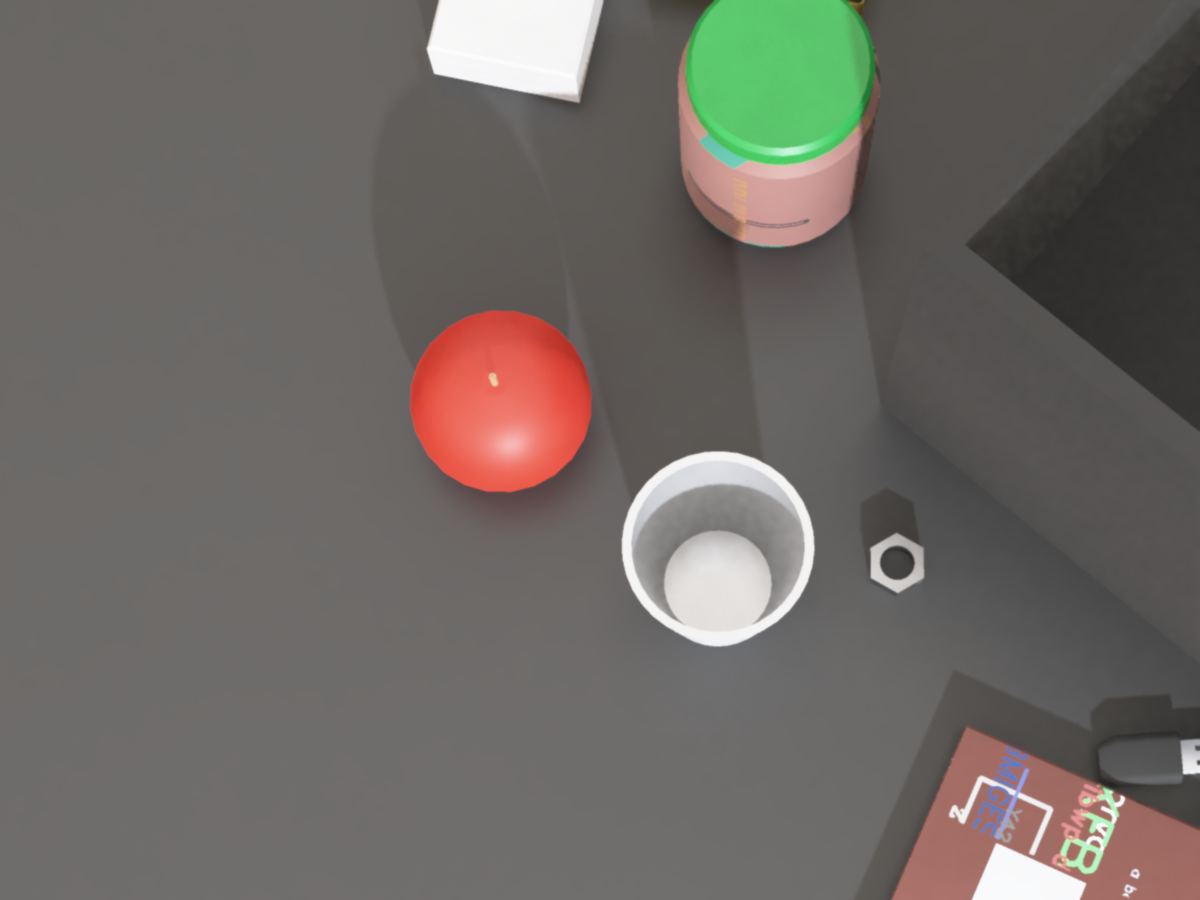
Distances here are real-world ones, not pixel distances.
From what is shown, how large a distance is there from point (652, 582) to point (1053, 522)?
0.15m

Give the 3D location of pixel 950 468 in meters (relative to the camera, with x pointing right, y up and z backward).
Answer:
(0.130, -0.007, -1.047)

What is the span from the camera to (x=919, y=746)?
1.03 metres

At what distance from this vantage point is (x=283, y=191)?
1.08 metres

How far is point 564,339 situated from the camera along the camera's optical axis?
1021 millimetres

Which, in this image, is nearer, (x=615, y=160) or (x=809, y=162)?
(x=809, y=162)

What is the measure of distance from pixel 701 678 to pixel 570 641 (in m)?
0.05

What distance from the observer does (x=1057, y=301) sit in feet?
3.46

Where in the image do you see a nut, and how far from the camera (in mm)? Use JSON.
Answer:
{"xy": [901, 546], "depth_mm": 1032}

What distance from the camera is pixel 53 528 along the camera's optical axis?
41.59 inches

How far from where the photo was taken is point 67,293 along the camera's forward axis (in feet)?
3.52

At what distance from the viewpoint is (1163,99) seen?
3.433ft

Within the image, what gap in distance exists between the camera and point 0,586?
1053mm

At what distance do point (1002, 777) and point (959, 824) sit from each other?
0.076 feet

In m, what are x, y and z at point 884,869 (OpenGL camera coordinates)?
(0.103, -0.152, -1.019)

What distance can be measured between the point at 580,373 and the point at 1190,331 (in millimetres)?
231

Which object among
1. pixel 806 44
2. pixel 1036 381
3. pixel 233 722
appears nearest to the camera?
pixel 1036 381
